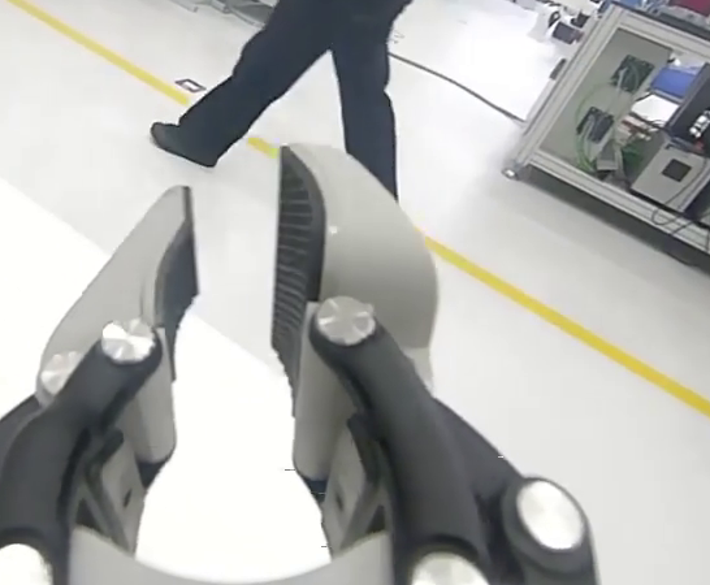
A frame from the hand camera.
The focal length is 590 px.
Depth estimate for pixel (447, 363), please. [feet] Leave out the unit.
5.9
distance from camera to pixel (83, 499) in feet? Leave out the unit.
0.2
Using depth, how far is pixel (237, 102) from pixel (447, 363) in feet? Leave out the unit.
3.4
how far between pixel (193, 130) and pixel (83, 499)
[feet] Leave out the unit.
6.7
How far away from the viewer does pixel (193, 130) sit in feet? Leave out the unit.
6.4
How far back from the lens is pixel (597, 362) in feet? Leave out the unit.
7.0
